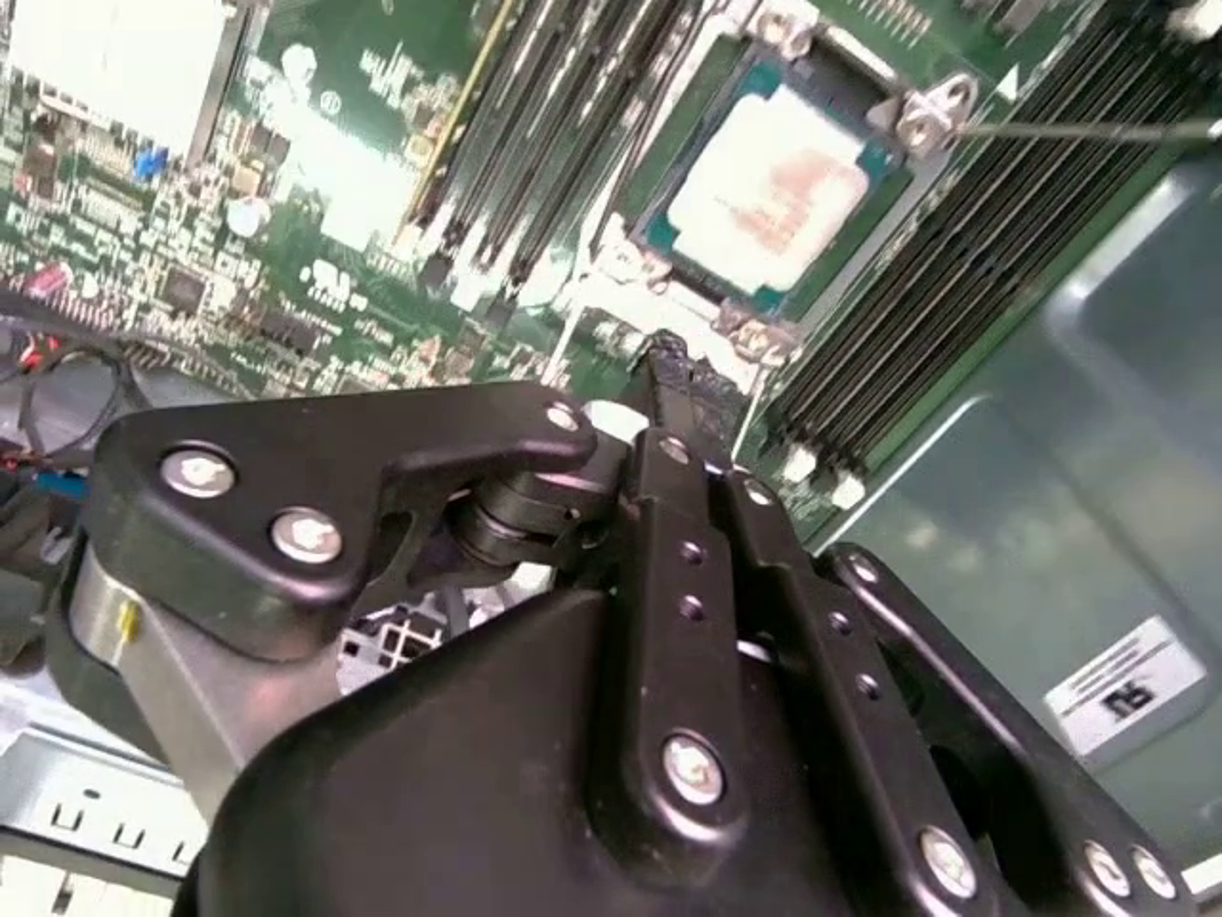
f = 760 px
* **the cpu real width:** 1.7 inches
* **the thin locking lever depth value:** 7.7 inches
